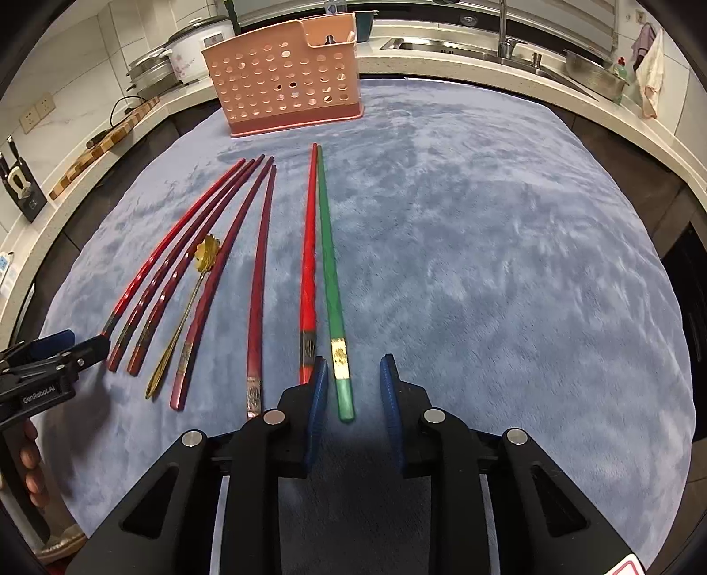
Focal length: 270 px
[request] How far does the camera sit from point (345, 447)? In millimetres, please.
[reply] around 107 millimetres
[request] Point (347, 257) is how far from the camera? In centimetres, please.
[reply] around 16.1 centimetres
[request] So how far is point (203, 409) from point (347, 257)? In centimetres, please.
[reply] around 12.0 centimetres
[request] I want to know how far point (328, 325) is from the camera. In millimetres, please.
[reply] around 140 millimetres
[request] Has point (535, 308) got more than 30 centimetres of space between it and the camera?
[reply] no
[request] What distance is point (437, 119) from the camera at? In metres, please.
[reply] around 0.252 metres
